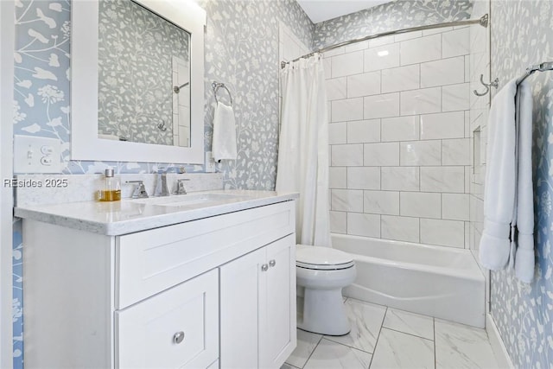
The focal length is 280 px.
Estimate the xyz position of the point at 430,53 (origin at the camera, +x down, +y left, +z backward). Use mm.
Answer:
(-1150, -1350, -2447)

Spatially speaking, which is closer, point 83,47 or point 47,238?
point 47,238

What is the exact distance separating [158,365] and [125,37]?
1282 mm

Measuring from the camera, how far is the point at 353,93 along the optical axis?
110 inches

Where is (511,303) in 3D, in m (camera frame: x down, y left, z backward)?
(0.55, -1.09, -1.29)

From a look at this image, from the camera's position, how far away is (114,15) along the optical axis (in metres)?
1.18

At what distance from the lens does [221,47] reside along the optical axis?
1.74 metres

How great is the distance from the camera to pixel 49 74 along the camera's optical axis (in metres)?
0.96

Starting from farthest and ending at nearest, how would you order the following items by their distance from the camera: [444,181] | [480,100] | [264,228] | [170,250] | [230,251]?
[444,181], [480,100], [264,228], [230,251], [170,250]

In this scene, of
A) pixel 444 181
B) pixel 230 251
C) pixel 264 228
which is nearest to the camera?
pixel 230 251

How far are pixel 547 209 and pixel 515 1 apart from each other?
941 mm

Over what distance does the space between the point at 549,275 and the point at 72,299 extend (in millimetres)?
1423

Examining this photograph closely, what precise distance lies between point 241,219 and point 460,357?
147 cm

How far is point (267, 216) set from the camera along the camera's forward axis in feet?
4.08

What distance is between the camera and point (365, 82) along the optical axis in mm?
2727

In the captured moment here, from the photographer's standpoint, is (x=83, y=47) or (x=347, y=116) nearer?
(x=83, y=47)

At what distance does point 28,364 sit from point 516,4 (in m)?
2.30

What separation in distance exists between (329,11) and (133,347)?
3.09m

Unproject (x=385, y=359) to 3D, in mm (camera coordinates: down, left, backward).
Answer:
(947, -590, -1509)

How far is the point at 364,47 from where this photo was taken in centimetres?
272

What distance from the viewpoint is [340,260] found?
1.75 m

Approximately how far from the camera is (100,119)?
3.67 ft
